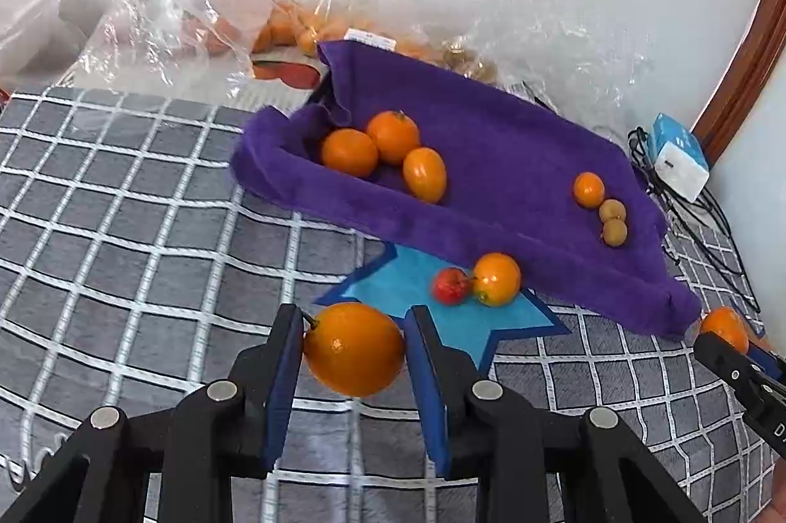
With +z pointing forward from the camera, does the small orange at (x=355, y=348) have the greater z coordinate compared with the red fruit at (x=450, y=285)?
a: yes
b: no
b

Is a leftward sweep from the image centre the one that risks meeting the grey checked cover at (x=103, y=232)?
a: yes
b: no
a

